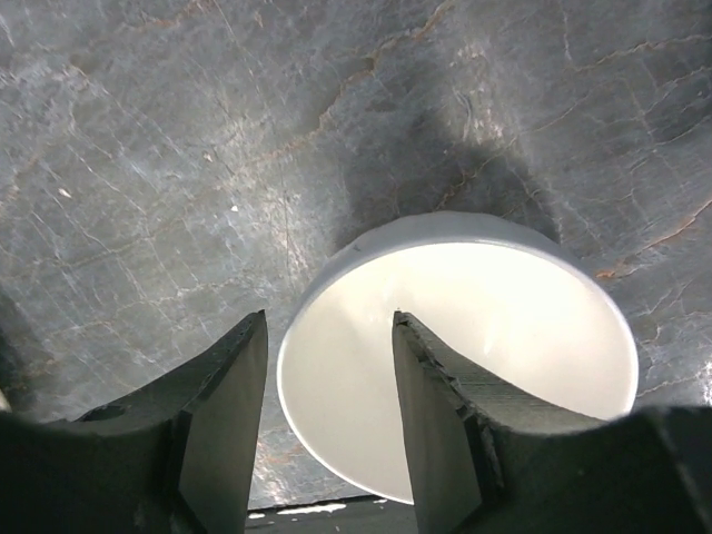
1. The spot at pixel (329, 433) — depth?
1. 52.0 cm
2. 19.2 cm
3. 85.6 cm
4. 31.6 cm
2.
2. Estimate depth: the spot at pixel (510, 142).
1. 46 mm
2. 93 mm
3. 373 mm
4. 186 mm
4.
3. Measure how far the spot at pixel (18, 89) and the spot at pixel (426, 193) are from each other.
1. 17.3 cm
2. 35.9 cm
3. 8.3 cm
1.
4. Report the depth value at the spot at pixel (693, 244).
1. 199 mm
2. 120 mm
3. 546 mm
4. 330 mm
1.
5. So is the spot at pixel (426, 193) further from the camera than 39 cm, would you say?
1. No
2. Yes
1.
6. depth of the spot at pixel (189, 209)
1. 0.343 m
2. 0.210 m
2.
